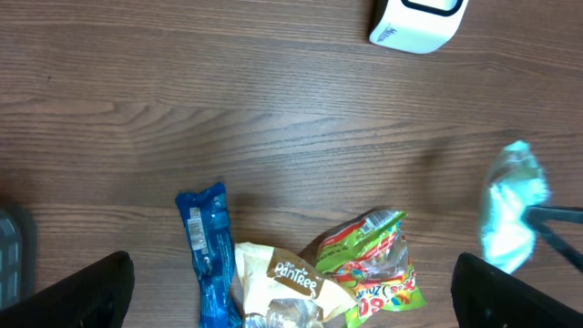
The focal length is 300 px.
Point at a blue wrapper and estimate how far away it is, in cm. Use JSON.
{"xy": [201, 206], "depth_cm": 34.7}
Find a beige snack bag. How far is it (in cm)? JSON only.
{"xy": [292, 299], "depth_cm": 35.1}
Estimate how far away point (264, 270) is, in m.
0.345
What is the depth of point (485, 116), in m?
0.411
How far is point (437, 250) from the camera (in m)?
0.415
